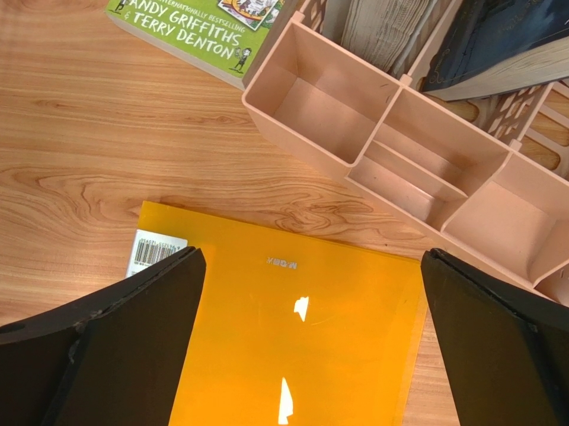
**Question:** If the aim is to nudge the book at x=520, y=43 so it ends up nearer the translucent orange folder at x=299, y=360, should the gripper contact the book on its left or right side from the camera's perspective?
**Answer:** Right

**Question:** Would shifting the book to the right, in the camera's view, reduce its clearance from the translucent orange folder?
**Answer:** No

